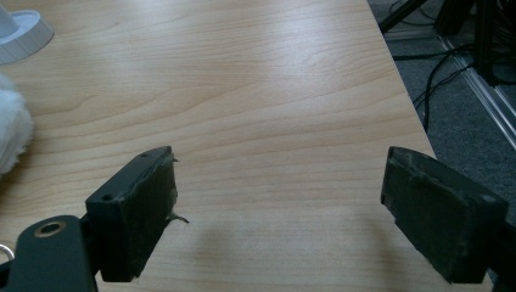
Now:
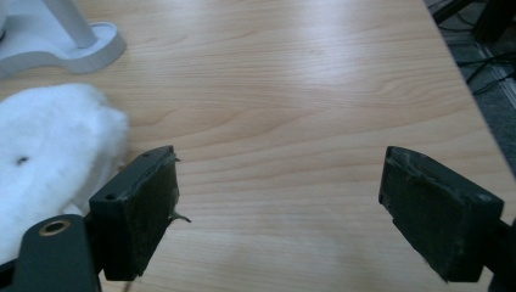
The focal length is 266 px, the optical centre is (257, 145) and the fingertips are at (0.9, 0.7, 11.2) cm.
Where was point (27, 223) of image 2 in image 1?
out of view
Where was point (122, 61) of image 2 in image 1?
[47, 50]
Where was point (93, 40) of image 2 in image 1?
[13, 29]
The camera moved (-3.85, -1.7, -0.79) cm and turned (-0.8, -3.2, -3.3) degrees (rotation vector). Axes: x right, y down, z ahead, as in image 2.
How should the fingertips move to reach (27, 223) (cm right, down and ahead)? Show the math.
Match in image 1: out of view, so can't triangulate
Depth ≈ 12.0 cm
Right of the camera = (x − centre x) × depth ÷ focal length = (27 − 257) × 12.0 ÷ 266 = -10.4 cm
Down from the camera = (y − centre y) × depth ÷ focal length = (223 − 145) × 12.0 ÷ 266 = 3.5 cm
From the fingertips = (right, down, depth) − fingertips = (-10.4, 3.5, 12.0) − (0.9, 0.7, 11.2) = (-11.3, 2.8, 0.8) cm
If I closed now, would that point be between the fingertips? no
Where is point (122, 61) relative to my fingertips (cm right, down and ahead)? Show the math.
Match in image 1: (47, 50)
Lens distortion: small
With the camera's turn undone = (47, 50) rotated by (0.8, 3.2, 3.3) degrees = (75, 39)
Parallax in x = 75 − 122 = -47 px
Pixels from centre = 75 − 257 = -182 px
Depth = (focal length × move right − pixels from centre × move ahead) ÷ parallax = (266 × (-3.85) − (-182) × (-0.79)) ÷ (-47) = (-1024.1 − 143.78) ÷ (-47) = -1167.88 ÷ (-47) = 24.8 cm
Right of the camera ≈ -12.8 cm
Down from the camera ≈ -7.9 cm
From the fingertips = (right, down, depth) − fingertips = (-12.8, -7.9, 24.8) − (0.9, 0.7, 11.2) = (-13.7, -8.6, 13.6) cm
If I closed now, would that point be between the fingertips? no
